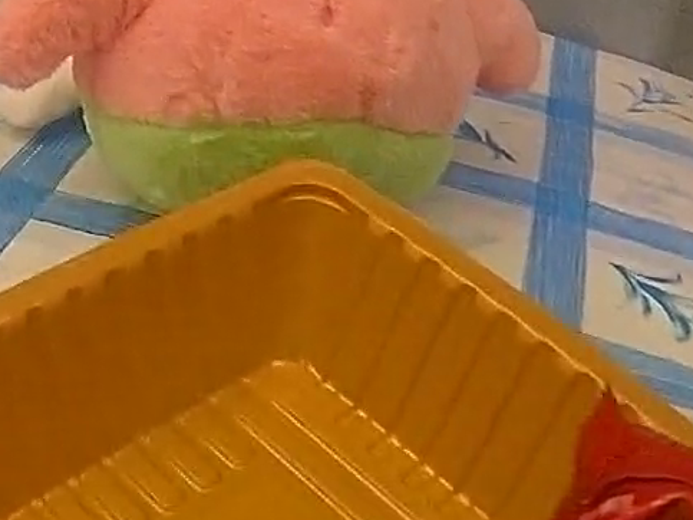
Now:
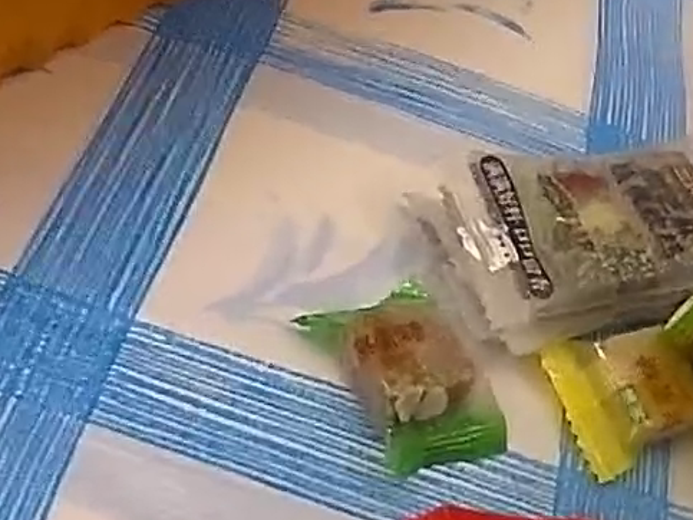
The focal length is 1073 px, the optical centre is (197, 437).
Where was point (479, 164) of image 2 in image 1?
out of view
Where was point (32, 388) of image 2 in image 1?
out of view
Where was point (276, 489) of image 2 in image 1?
out of view
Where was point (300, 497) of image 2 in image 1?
out of view
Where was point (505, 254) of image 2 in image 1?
out of view
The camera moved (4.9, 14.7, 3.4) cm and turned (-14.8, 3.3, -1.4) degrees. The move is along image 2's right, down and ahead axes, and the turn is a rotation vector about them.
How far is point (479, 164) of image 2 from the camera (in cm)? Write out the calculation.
Same point in image 1: out of view, so can't triangulate
Depth ≈ 21.8 cm
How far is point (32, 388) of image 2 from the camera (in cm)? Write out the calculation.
Same point in image 1: out of view, so can't triangulate
Depth ≈ 20.2 cm
